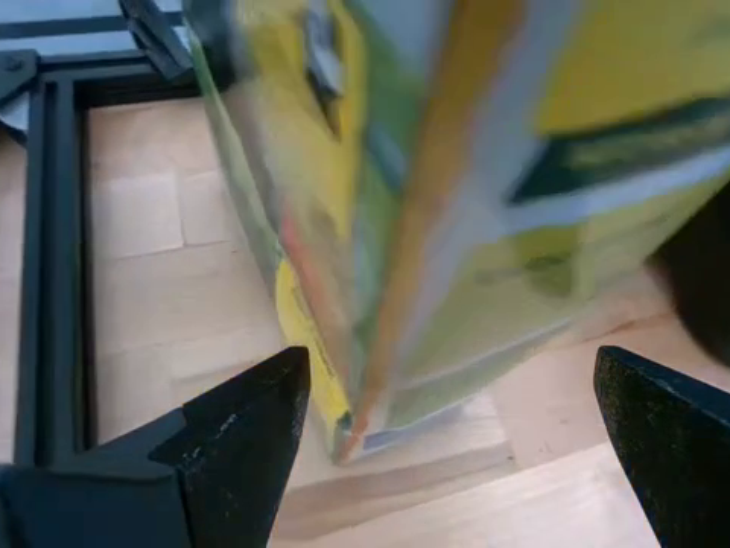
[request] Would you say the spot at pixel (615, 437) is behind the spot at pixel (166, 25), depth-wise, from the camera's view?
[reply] No
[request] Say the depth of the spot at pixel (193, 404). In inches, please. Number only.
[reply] 3.0
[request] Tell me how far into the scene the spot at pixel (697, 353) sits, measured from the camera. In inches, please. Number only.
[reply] 9.6
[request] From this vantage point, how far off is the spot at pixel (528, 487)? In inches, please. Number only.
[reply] 8.2
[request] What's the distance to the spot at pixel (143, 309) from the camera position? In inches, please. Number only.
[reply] 9.2
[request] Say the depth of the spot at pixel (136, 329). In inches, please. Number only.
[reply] 9.1
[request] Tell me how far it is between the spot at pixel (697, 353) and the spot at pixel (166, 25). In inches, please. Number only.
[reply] 13.3
